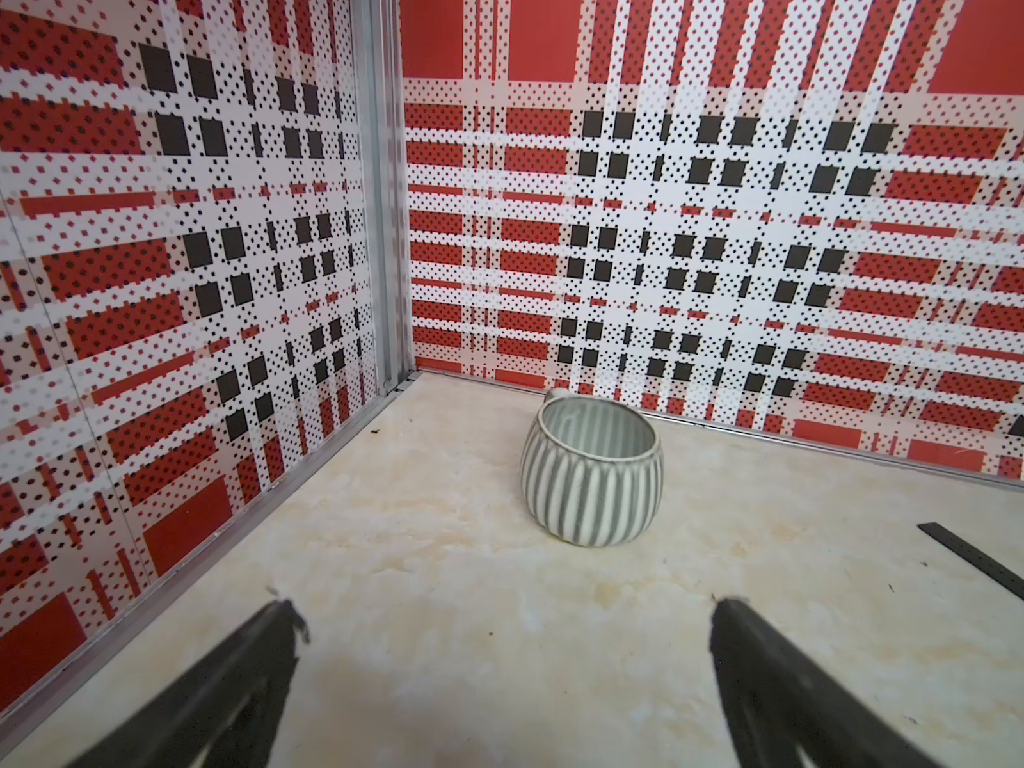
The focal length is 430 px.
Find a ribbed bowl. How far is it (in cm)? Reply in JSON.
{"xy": [591, 459], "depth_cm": 26.9}
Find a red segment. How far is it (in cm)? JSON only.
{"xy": [172, 537], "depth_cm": 32.7}
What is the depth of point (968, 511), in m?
0.369
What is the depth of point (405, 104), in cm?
47.1
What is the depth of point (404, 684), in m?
0.224
